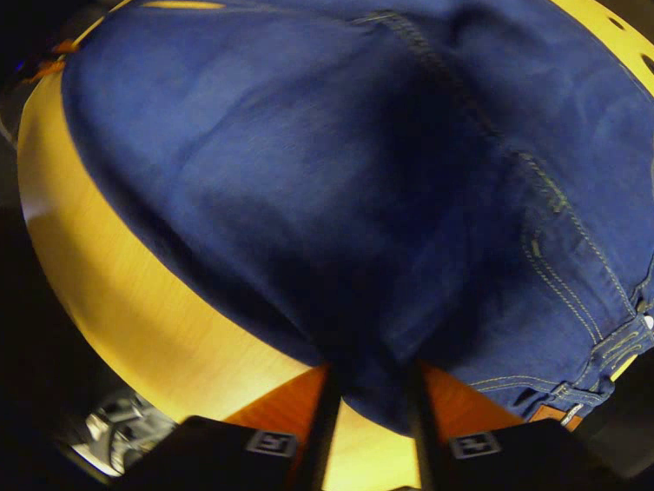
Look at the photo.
camera-to-point <360, 154> distance ... 10.5 centimetres
distance camera to point <307, 393> ... 9.8 centimetres
point <400, 301> depth value ... 11.2 centimetres
point <293, 112> vs point <236, 366> farther ... point <236, 366>
depth at point <199, 233> ... 12.6 centimetres
depth at point <275, 109> ... 10.8 centimetres
spatial distance point <360, 154> to point <293, 112> ... 3.7 centimetres
